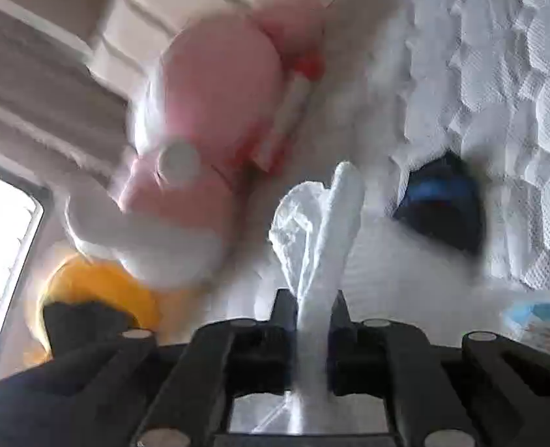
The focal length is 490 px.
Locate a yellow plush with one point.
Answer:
[97,302]

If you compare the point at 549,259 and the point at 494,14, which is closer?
the point at 549,259

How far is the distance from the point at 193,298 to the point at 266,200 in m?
0.17

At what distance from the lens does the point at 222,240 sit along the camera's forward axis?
0.62 metres

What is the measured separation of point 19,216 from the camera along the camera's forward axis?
2.47 metres

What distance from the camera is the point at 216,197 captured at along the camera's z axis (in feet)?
2.04

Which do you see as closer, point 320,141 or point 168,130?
point 320,141

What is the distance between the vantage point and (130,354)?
8.0 cm

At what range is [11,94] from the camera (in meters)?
1.72

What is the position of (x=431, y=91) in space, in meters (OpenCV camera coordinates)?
(0.136, -0.114, 0.396)

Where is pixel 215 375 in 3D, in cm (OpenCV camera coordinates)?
(-1.0, 2.5, 7.5)

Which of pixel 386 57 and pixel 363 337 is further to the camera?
pixel 386 57

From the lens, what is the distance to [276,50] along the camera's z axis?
0.66m

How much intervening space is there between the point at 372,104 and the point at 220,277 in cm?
27.6

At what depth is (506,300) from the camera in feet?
0.86

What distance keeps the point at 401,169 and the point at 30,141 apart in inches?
73.37

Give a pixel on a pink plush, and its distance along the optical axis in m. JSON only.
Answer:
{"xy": [213, 118], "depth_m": 0.612}

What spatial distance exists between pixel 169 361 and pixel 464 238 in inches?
10.36

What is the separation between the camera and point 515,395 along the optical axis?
2.48 inches
